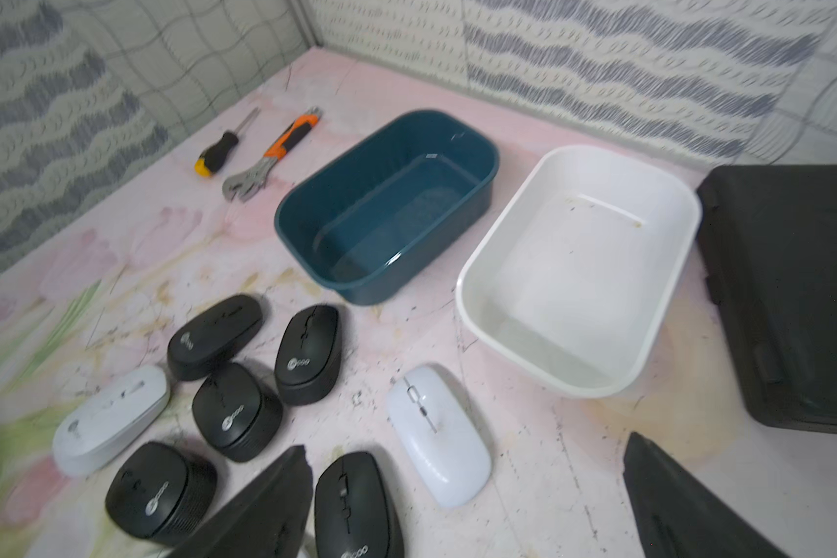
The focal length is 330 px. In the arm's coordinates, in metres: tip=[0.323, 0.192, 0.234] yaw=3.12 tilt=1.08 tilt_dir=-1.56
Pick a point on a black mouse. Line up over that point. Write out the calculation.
Black mouse: at (355, 515)
Spot straight below the gripper: (483, 501)
Gap right in the picture ≈ -0.098 m
Gap up in the picture ≈ -0.009 m
Picture right, in the arm's axes = (cos(yaw), sin(yaw)) = (cos(3.12), sin(3.12)) = (-1.000, 0.022)
Picture up, in the arm's axes = (-sin(yaw), cos(yaw)) = (-0.022, -1.000)
Move = gap right · picture right + gap up · picture up = -0.098 · (-1.000, 0.022) + (-0.009) · (-0.022, -1.000) = (0.098, 0.007) m
Goal = tip + move = (0.323, 0.192) + (0.098, 0.007) = (0.421, 0.199) m
Distance to move = √(0.098² + 0.007²) = 0.098 m
Lined up to begin with (within 0.02 m)? 0.098 ≥ 0.02, so no
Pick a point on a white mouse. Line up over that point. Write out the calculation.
White mouse: at (440, 433)
Spot straight below the gripper: (483, 501)
Gap right in the picture ≈ -0.034 m
Gap up in the picture ≈ 0.043 m
Picture right, in the arm's axes = (cos(yaw), sin(yaw)) = (cos(3.12), sin(3.12)) = (-1.000, 0.022)
Picture up, in the arm's axes = (-sin(yaw), cos(yaw)) = (-0.022, -1.000)
Move = gap right · picture right + gap up · picture up = -0.034 · (-1.000, 0.022) + 0.043 · (-0.022, -1.000) = (0.033, -0.044) m
Goal = tip + move = (0.323, 0.192) + (0.033, -0.044) = (0.356, 0.148) m
Distance to move = √(0.033² + (-0.044)²) = 0.055 m
Lined up to begin with (within 0.02 m)? 0.055 ≥ 0.02, so no
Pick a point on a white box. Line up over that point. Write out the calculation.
White box: at (580, 269)
Spot straight below the gripper: (483, 501)
Gap right in the picture ≈ 0.111 m
Gap up in the picture ≈ 0.197 m
Picture right, in the arm's axes = (cos(yaw), sin(yaw)) = (cos(3.12), sin(3.12)) = (-1.000, 0.022)
Picture up, in the arm's axes = (-sin(yaw), cos(yaw)) = (-0.022, -1.000)
Move = gap right · picture right + gap up · picture up = 0.111 · (-1.000, 0.022) + 0.197 · (-0.022, -1.000) = (-0.115, -0.195) m
Goal = tip + move = (0.323, 0.192) + (-0.115, -0.195) = (0.208, -0.003) m
Distance to move = √((-0.115)² + (-0.195)²) = 0.226 m
Lined up to begin with (within 0.02 m)? 0.226 ≥ 0.02, so no
